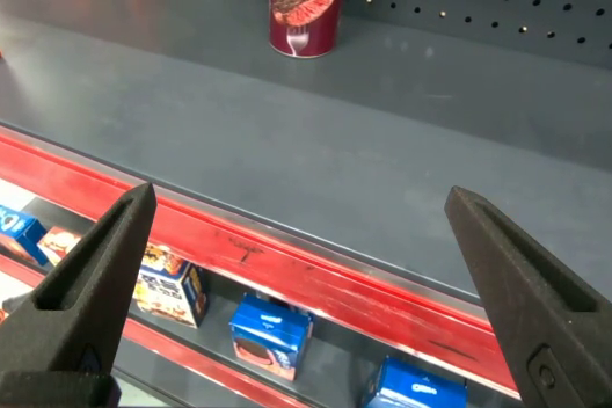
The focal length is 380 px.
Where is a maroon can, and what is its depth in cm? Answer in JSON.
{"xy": [305, 19], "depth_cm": 34.9}
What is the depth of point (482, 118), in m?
0.317
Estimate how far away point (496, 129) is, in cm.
30.8
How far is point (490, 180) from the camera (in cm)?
27.2
